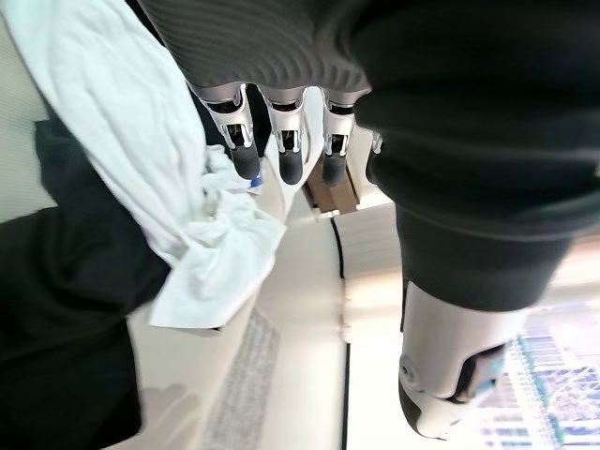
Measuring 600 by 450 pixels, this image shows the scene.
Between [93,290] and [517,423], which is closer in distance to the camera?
[93,290]

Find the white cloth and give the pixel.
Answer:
(140, 141)

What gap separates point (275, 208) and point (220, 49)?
1.682 feet

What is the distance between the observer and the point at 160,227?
0.29 metres

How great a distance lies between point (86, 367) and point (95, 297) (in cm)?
6.8

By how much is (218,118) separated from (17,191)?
0.660ft

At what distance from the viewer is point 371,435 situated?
1894mm

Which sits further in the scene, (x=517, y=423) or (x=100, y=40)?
(x=517, y=423)

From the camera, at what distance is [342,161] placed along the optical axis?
0.514 feet

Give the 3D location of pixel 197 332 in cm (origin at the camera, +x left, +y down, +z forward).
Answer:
(12.8, 10.7, 34.6)

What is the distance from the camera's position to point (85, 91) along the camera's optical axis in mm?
250

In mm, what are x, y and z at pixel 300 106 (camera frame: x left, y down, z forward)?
(2, -61, 132)

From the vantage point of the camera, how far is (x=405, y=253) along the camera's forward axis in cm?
6.6

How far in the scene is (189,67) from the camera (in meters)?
0.08

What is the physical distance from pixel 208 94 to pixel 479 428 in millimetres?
2239

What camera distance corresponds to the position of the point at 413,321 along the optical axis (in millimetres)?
72

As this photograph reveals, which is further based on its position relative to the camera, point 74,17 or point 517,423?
point 517,423

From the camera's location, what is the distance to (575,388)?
1.63 m
